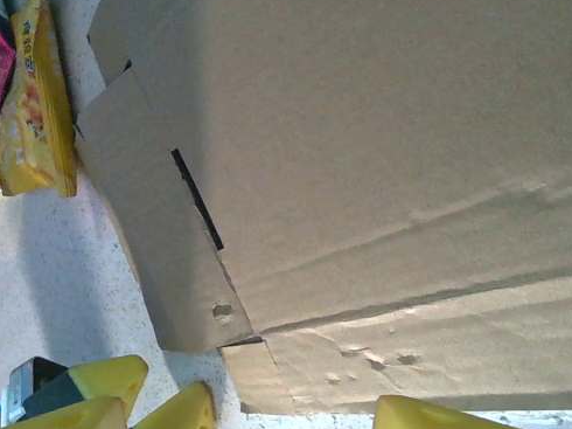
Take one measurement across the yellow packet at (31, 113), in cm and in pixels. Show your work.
Real size ~ 12.4 cm
Edge pixels: (23, 6), (38, 187)
Size in the image = sqrt((38 - 23)**2 + (187 - 6)**2) = 182 px
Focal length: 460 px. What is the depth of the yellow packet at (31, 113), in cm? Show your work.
Distance = focal length * real size / size in the image = 460 * 12.4 / 182 = 31.3 cm
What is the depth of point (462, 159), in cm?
15.8
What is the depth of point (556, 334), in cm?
15.3
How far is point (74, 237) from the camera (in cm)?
37.6
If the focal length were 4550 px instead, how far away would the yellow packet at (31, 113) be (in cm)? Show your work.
Distance = focal length * real size / size in the image = 4550 * 12.4 / 182 = 310.0 cm
